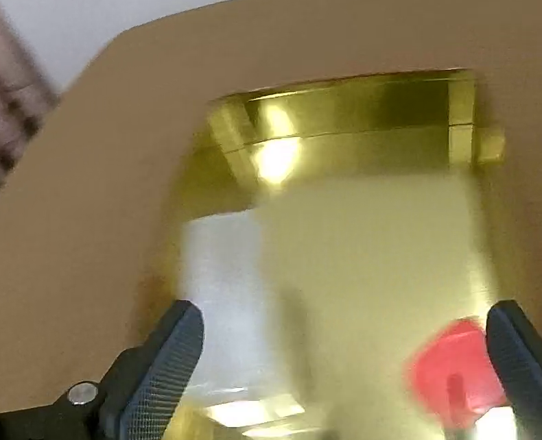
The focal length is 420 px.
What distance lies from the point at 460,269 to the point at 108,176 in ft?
0.976

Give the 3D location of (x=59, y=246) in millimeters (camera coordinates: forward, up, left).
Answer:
(329, -25, 183)

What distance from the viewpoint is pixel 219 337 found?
0.164 meters

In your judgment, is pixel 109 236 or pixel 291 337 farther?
pixel 109 236

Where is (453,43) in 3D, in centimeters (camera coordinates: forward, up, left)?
(30.7, 14.9, -14.9)

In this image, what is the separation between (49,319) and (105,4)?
1.665ft

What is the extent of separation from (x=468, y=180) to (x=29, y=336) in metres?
0.335

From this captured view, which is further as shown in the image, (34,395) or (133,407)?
(34,395)

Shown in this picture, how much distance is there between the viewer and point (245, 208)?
0.908 ft

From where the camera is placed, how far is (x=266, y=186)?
0.928ft

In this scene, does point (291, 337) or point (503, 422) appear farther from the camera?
point (291, 337)

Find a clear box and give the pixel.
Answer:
(217, 275)

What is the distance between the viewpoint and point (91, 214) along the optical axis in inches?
13.28

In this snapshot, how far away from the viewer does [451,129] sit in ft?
0.839

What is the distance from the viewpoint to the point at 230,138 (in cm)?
28.0

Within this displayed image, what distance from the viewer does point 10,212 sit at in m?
0.395

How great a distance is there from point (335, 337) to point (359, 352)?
1.5 centimetres

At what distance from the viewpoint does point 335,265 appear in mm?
231

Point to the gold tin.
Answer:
[347, 111]
